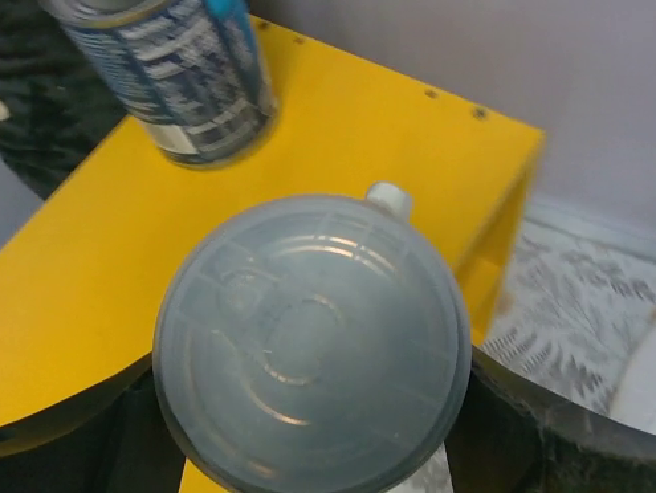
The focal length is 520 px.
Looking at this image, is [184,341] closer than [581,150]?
Yes

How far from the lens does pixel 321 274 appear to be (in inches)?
4.01

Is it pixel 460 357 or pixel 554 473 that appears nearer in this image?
pixel 554 473

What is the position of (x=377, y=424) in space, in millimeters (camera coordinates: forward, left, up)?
(95, -9, -33)

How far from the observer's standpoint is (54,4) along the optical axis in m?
0.231

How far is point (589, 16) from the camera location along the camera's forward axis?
419 mm

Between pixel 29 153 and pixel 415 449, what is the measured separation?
0.511 meters

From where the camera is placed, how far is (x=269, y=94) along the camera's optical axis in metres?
0.309

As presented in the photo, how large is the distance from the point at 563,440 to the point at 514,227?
12.40 inches

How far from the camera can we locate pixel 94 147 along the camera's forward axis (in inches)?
18.12

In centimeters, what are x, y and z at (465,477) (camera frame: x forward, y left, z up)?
(10.7, -2.9, -4.9)

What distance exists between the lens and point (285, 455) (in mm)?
94

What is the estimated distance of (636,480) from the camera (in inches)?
1.96

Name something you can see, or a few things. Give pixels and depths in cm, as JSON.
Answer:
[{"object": "lidded can", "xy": [312, 351], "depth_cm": 9.9}]

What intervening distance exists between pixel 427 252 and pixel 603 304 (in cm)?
55.4

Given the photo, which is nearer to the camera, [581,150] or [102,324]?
[102,324]

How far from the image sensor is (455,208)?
0.892ft

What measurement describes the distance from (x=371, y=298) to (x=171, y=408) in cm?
4.5
